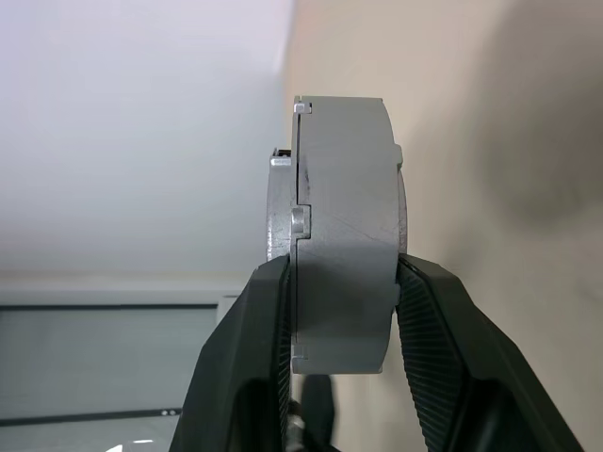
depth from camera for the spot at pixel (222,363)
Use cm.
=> 6.3 centimeters
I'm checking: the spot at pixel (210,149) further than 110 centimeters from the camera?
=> no
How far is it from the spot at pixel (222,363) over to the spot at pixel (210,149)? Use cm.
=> 86.4 centimeters
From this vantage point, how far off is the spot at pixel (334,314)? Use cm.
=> 9.3 centimeters
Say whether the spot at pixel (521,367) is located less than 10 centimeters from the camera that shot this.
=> yes
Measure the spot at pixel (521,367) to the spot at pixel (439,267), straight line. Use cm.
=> 2.6 centimeters
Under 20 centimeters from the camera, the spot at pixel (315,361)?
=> yes
